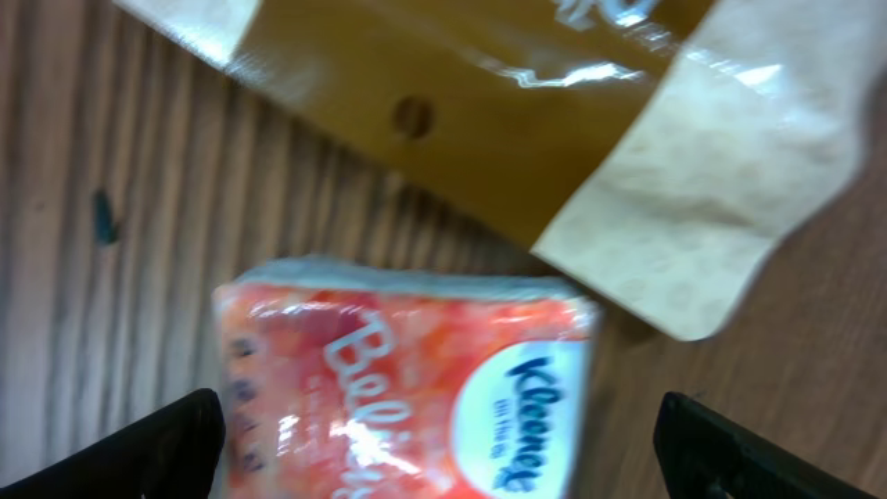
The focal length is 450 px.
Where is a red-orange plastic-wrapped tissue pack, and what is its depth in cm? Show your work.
Location: (408, 373)
Edges: (229, 378), (586, 378)
Span in pixels = 586 - 229 = 357 px
True span ≈ 7.0 cm
Distance = focal length · true span / span in pixels = 450 · 7.0 / 357 = 8.8 cm
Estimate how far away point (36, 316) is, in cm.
11.5
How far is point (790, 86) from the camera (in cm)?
8.3
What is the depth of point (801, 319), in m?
0.115
